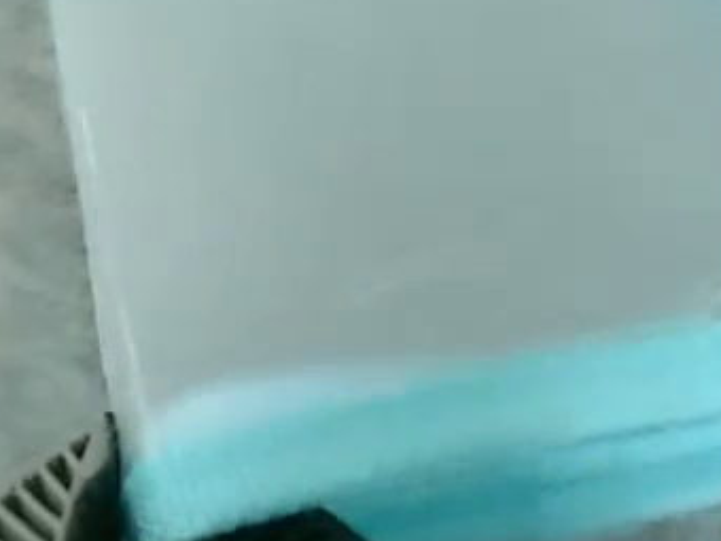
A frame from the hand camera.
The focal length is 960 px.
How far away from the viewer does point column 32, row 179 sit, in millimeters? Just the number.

179

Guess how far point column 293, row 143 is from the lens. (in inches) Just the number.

6.8

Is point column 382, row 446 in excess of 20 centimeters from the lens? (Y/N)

N.

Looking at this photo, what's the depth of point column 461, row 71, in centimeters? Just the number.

18.0

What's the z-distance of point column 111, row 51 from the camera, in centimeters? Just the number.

17.8

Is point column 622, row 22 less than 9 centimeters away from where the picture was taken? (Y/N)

N.

